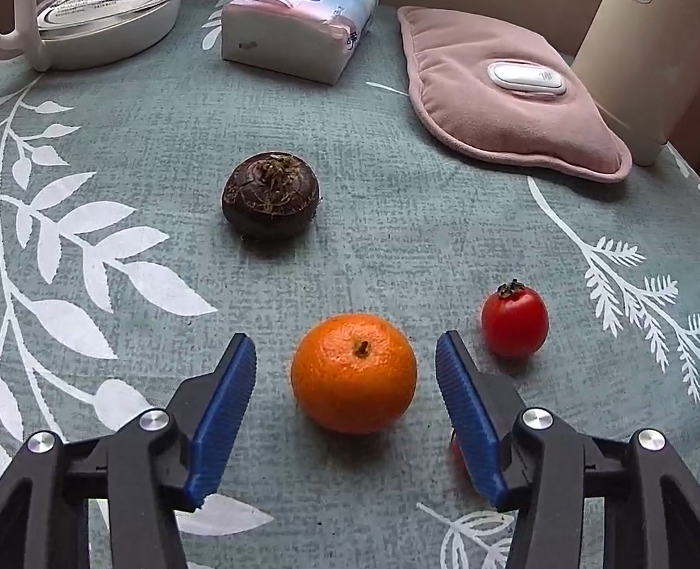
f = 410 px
camera depth of pixel column 388, row 443: 134 millimeters
camera depth of pixel column 440, row 41: 277 millimeters
camera depth of pixel column 577, row 123: 227 millimeters
camera depth of pixel column 686, row 198: 278 millimeters
